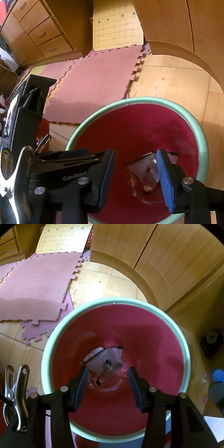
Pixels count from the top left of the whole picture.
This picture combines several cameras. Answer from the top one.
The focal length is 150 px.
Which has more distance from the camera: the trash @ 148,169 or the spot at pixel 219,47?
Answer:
trash @ 148,169
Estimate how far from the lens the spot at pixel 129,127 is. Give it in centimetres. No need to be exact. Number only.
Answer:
34
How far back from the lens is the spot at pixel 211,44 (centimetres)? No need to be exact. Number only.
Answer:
33
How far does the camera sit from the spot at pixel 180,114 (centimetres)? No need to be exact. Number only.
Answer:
22
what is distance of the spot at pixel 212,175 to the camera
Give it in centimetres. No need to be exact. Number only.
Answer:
33
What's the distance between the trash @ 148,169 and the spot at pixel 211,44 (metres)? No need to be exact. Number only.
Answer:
0.41
